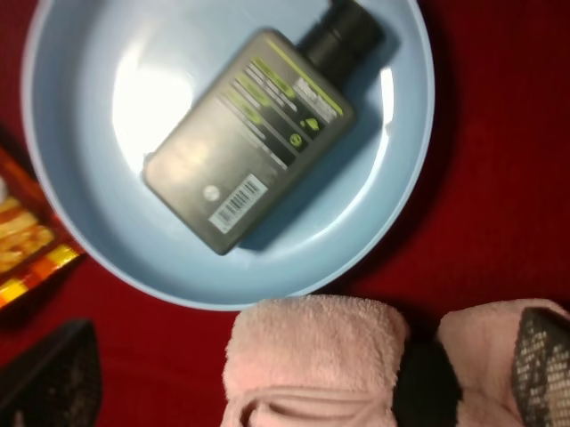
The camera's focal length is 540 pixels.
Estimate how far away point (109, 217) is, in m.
0.306
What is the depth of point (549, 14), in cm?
27.3
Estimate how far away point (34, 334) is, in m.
0.330
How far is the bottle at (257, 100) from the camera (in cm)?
25.5
